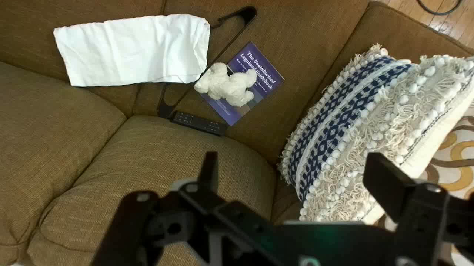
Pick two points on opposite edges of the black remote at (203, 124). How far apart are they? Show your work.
Actual span ≈ 17.9 cm
Opposite edges: (173, 116), (224, 130)
Span in the image = √((224 − 173)² + (130 − 116)²) = 53 px
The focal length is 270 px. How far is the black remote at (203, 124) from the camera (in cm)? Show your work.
Distance = focal length × actual span ÷ span in the image = 270 × 17.9 ÷ 53 = 91.2 cm
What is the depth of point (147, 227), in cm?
9.1
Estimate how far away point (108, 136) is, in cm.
84.7
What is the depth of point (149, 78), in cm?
89.5
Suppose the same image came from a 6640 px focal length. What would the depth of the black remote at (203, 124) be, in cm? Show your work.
Distance = focal length × actual span ÷ span in the image = 6640 × 17.9 ÷ 53 = 2242.6 cm
